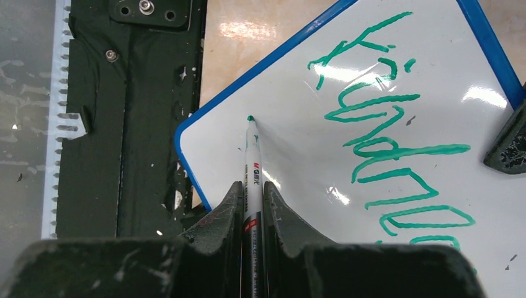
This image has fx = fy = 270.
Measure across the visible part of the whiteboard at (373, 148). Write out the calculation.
Actual size ~ 20.5 cm
Edges: (176, 148), (488, 148)
Apparent size = 488 - 176 = 312 px
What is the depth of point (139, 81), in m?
0.247
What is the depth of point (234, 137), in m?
0.196
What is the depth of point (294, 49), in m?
0.156
